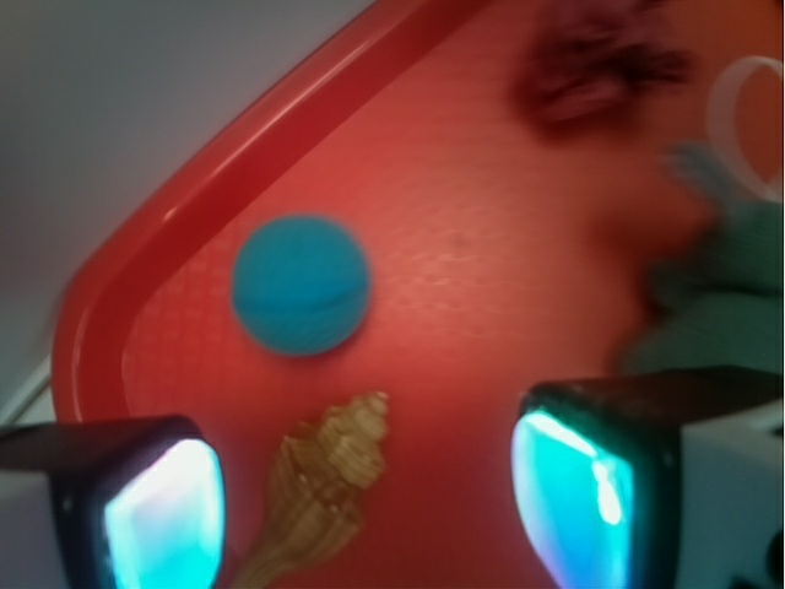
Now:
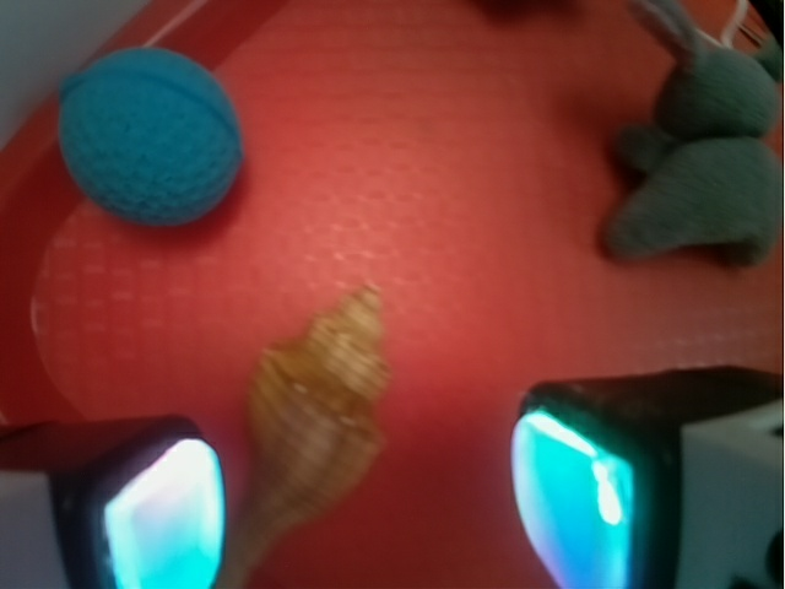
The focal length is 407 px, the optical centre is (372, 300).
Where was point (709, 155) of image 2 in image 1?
[728, 313]
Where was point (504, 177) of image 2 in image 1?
[529, 294]
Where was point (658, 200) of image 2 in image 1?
[670, 345]
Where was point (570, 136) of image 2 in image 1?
[603, 259]
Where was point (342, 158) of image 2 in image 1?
[382, 264]
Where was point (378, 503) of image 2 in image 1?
[370, 559]
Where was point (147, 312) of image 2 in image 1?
[211, 371]
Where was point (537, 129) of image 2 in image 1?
[570, 250]
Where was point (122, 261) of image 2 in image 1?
[197, 328]
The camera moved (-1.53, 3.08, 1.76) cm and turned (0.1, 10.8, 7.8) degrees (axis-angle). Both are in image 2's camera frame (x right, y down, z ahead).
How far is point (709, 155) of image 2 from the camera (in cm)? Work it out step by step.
In image 1: (728, 313)
Lens distortion: too large to triangulate
Depth ~ 10.0 cm
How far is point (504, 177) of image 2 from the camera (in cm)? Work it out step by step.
In image 1: (529, 294)
Lens distortion: small
Corrected for the turn = (529, 294) rotated by (-0.1, -10.8, -7.8) degrees = (444, 280)
Disparity in y = 280 - 177 = 103 px
Pixels from centre = 280 - 300 = -20 px
Depth = (focal length * move down - pixels from centre * move ahead) / disparity = (407 * 3.08 - (-20) * 1.76) / 103 = (1253.56 - (-35.2)) / 103 = 1288.76 / 103 = 12.5 cm
